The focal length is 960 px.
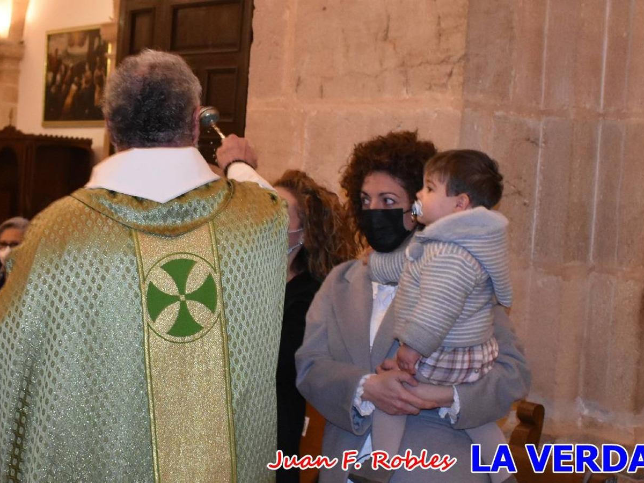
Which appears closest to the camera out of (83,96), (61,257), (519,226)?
(61,257)

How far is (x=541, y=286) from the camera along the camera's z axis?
147 inches

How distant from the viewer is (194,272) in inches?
79.1

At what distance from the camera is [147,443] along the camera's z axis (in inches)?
77.1

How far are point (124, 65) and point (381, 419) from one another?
978 millimetres

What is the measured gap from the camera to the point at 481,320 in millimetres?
2234

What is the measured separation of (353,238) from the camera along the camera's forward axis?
2946 millimetres

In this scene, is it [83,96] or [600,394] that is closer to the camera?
[600,394]

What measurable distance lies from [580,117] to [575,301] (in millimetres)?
718

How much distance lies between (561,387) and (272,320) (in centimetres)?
192

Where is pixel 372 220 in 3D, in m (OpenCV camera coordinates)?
(0.13, -0.05, 2.46)

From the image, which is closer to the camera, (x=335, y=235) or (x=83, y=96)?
(x=335, y=235)

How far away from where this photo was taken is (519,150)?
3.61 m

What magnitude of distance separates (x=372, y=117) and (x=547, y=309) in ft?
3.32

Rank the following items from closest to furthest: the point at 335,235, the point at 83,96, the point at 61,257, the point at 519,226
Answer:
the point at 61,257 < the point at 335,235 < the point at 519,226 < the point at 83,96

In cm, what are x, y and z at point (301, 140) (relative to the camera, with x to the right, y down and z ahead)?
(-8, -41, 393)

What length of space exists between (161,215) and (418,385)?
2.27ft

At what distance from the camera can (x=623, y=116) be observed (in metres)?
3.75

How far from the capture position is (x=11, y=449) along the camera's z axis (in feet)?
6.32

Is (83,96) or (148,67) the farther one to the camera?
(83,96)

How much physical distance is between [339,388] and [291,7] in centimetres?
221

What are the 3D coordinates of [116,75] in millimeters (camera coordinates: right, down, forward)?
(-414, -335, 1935)

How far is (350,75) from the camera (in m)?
3.75
